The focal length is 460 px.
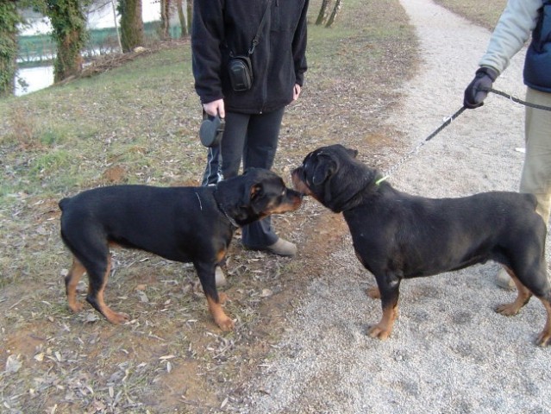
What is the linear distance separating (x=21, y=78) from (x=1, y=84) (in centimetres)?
269

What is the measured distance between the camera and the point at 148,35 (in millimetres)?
28656

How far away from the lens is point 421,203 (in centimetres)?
340

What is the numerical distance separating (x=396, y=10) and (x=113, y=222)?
88.1 feet

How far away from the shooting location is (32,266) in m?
4.48

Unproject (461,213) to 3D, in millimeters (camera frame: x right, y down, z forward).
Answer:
(1337, 46, 3281)

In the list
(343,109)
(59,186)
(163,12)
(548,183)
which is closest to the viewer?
(548,183)

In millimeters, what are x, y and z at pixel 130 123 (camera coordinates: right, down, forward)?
(-2854, -1639, 9008)

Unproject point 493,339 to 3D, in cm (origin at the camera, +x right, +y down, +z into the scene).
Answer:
(169, 102, 354)

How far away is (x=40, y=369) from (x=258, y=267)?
2.01 metres

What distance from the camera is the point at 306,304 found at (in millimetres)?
3971

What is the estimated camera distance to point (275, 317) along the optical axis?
3.83 m

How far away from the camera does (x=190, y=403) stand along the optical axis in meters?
3.07

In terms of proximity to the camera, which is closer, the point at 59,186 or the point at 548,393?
the point at 548,393

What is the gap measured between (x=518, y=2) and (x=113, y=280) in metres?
4.08

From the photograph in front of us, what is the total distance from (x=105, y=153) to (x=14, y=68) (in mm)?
16693

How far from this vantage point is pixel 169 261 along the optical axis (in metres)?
4.57

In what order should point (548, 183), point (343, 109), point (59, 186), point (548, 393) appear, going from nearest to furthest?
point (548, 393) → point (548, 183) → point (59, 186) → point (343, 109)

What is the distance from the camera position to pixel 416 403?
3.04m

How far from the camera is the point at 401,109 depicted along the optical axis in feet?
30.3

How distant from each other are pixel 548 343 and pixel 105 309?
3437 mm

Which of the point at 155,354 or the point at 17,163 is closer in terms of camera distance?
the point at 155,354

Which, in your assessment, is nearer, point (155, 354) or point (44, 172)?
point (155, 354)
